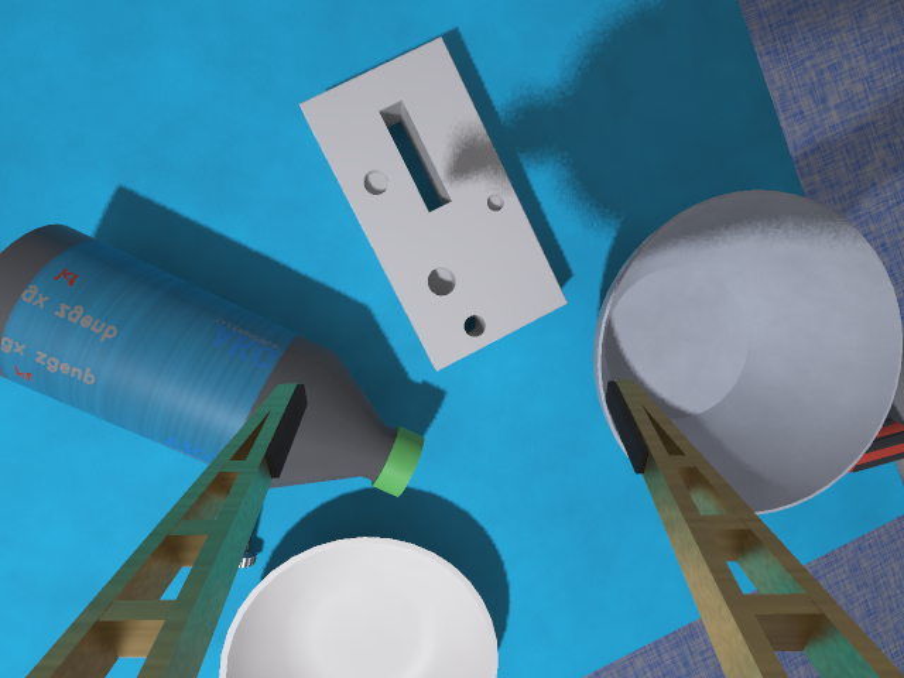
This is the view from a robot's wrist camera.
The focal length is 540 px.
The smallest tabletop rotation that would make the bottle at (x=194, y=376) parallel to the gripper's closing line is 27 degrees.
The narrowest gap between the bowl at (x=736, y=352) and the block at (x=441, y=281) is 0.6 inches.
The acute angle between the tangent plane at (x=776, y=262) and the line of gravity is 26 degrees.
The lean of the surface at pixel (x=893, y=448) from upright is 83 degrees.
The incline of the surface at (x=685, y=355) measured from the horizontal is 0 degrees.
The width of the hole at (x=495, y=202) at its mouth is 0.3 inches.
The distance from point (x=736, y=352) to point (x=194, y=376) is 10.9 inches.
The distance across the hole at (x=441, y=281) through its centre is 0.5 inches.
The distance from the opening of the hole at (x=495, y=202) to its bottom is 0.3 inches.
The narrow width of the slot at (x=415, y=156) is 0.5 inches.
